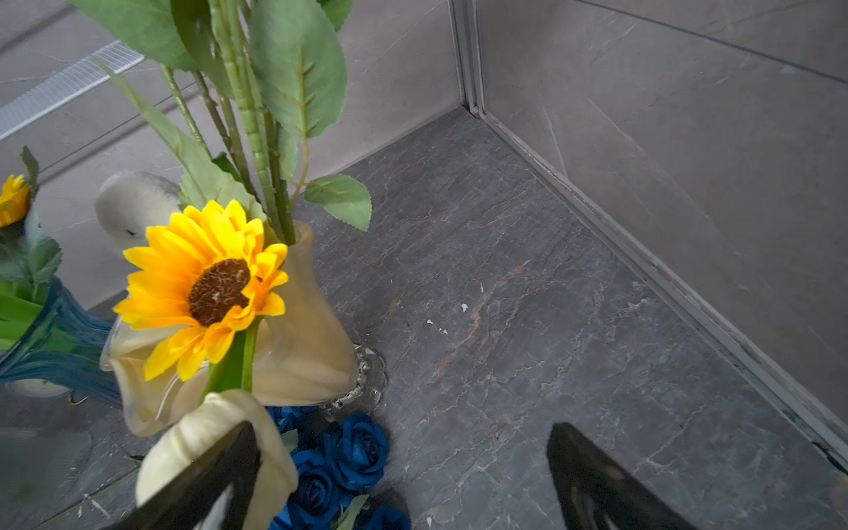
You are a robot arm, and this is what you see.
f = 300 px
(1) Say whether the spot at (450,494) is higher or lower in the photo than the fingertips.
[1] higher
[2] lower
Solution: [2]
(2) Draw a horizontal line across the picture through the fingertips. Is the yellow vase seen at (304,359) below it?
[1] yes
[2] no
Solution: [2]
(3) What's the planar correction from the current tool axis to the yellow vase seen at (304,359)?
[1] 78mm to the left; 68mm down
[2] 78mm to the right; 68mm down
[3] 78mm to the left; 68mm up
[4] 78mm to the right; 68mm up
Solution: [1]
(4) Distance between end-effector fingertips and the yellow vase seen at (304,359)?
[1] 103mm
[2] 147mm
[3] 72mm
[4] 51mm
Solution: [2]
